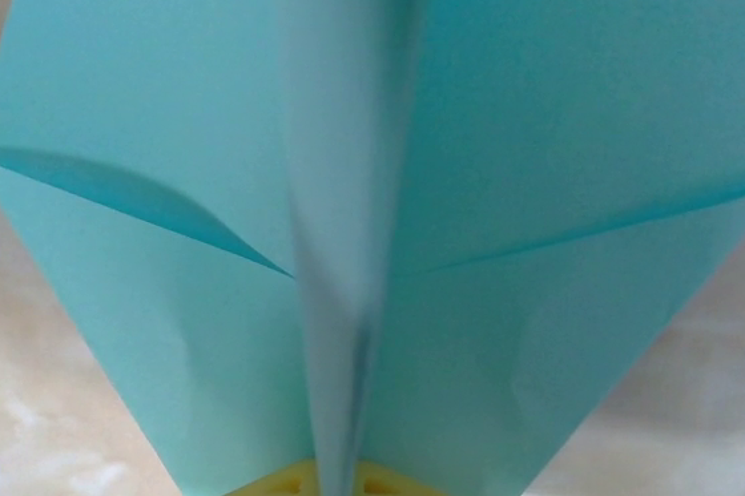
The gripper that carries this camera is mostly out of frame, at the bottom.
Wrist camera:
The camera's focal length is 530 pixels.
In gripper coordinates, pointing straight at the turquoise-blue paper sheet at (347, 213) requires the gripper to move up.
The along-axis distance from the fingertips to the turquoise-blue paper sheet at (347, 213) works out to 1.2 cm.
